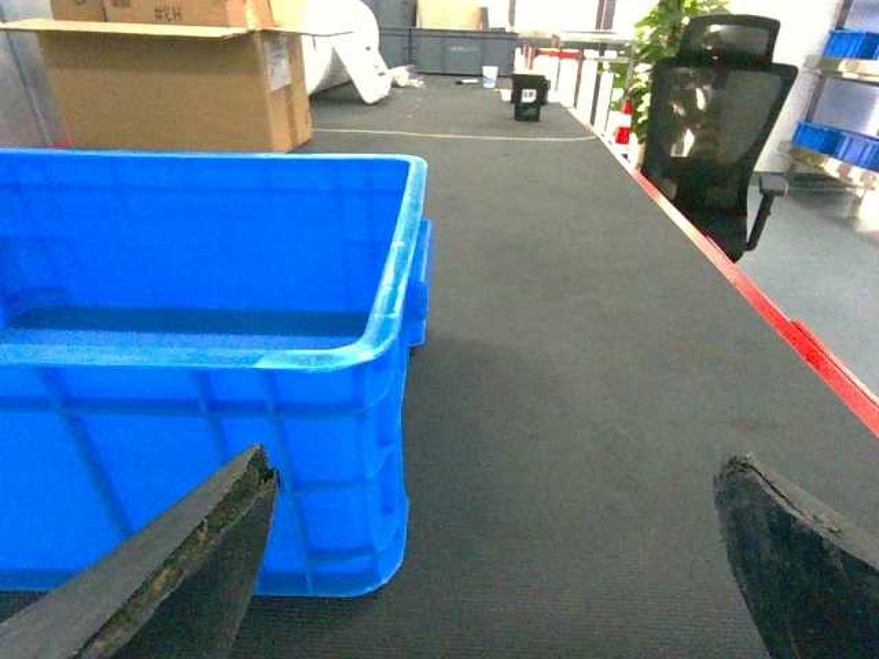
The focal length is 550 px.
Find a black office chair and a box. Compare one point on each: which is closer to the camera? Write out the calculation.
Black office chair: at (714, 124), depth ≈ 207.1 cm
Box: at (206, 412), depth ≈ 22.8 cm
Compare the depths: 22.8 < 207.1
Closer: box
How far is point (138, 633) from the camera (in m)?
0.065
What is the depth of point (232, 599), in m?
0.086
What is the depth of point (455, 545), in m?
0.337
